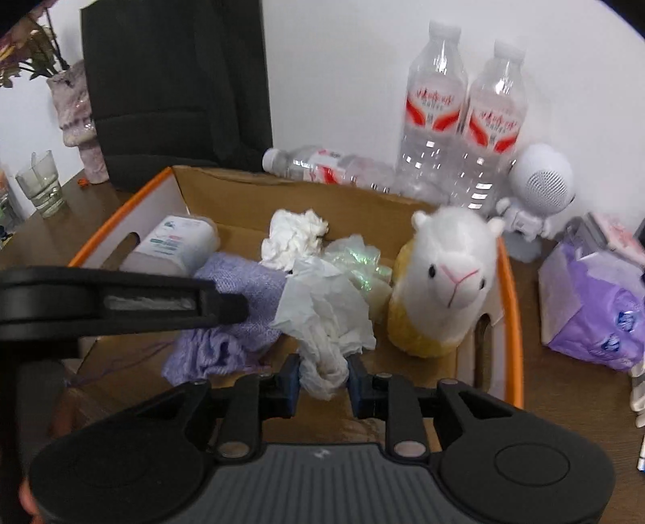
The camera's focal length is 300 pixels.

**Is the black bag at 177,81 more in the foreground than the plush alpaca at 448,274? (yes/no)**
No.

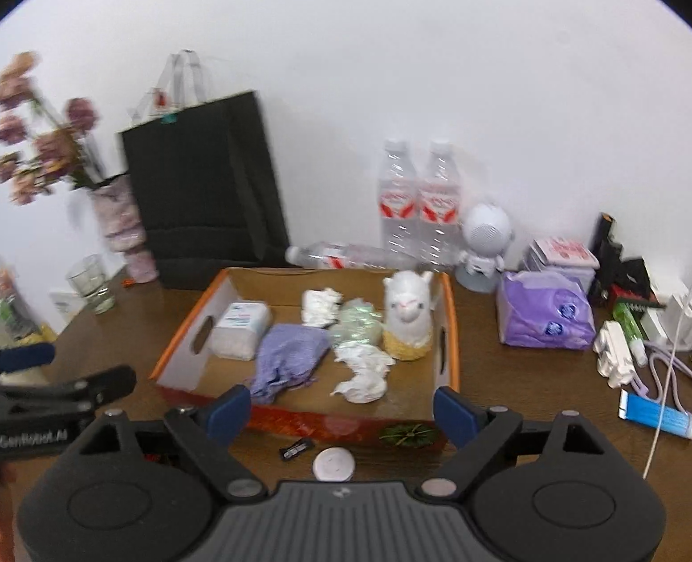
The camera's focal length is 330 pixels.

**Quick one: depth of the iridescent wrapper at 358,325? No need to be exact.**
0.38 m.

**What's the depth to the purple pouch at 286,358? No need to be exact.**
0.37 m.

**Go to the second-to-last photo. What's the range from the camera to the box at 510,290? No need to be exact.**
0.17 m.

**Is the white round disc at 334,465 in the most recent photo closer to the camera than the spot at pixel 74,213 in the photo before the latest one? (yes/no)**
Yes.

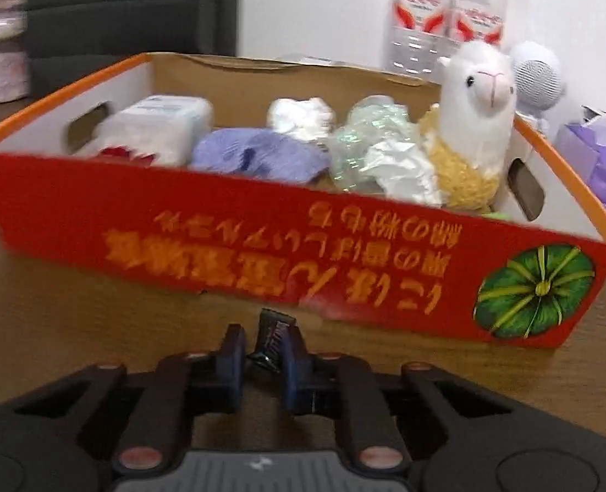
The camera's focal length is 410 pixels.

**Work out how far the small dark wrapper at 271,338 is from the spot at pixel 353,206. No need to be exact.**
0.05 m.

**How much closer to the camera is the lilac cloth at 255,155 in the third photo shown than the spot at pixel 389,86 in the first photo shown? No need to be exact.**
0.04 m.

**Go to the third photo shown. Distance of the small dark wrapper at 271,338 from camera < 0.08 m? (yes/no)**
No.

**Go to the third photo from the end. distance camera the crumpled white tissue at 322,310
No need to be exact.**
0.14 m.

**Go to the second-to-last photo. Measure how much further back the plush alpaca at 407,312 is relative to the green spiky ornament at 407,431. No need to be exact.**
0.06 m.

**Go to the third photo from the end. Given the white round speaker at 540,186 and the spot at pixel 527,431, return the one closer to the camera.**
The spot at pixel 527,431.

